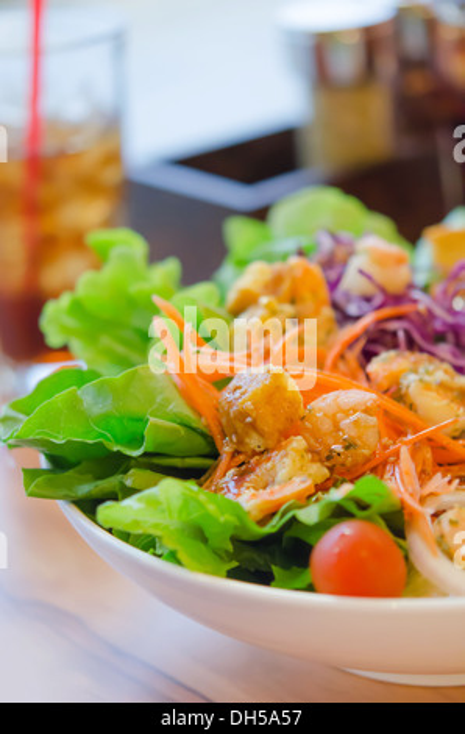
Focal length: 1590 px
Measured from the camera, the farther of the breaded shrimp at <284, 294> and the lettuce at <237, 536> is the breaded shrimp.
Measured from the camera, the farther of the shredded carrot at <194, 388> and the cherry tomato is the shredded carrot.
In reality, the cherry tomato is 3cm wide.
